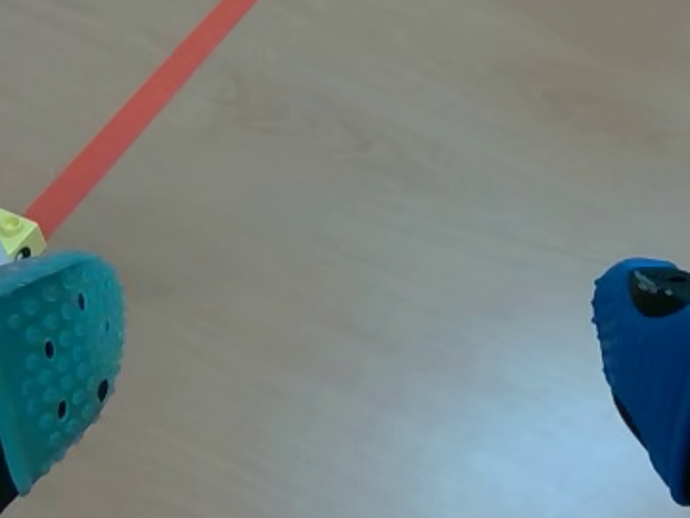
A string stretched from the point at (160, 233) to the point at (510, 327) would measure 7.4 inches.
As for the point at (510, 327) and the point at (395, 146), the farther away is the point at (395, 146).
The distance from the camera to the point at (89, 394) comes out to 5.2 inches.
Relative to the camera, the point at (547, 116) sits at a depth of 18.6 inches.
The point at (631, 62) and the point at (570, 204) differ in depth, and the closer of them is the point at (570, 204).
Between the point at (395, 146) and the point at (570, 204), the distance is 4.3 inches.
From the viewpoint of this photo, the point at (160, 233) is 15.8 inches away.
